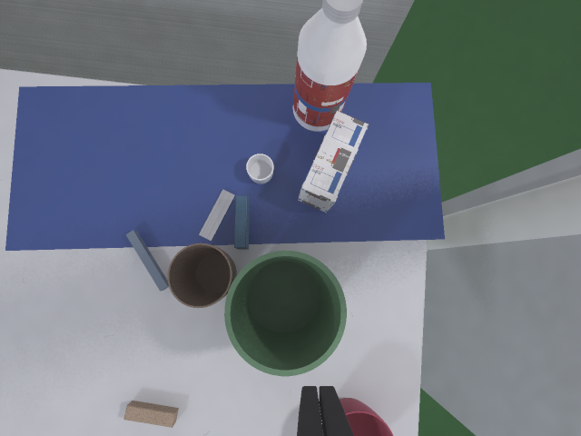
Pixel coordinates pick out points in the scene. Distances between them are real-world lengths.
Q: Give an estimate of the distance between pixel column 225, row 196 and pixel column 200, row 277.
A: 102 mm
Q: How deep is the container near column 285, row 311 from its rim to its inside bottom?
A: 136 mm
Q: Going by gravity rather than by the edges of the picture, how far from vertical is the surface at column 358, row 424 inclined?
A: 90°
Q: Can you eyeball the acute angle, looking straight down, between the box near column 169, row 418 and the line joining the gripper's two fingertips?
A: 10°
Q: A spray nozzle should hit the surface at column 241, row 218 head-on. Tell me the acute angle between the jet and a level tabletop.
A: 89°
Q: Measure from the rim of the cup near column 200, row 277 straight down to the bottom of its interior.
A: 82 mm
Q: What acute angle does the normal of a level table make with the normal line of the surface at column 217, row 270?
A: 0°
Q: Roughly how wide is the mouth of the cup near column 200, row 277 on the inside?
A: 58 mm
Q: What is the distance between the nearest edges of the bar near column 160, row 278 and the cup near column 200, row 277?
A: 29 mm
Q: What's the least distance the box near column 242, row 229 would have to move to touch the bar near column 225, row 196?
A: 8 mm
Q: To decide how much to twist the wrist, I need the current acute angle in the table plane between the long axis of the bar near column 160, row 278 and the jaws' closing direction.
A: 57°
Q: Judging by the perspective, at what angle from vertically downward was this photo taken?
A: 8°
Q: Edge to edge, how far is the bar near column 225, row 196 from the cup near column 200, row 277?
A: 14 mm
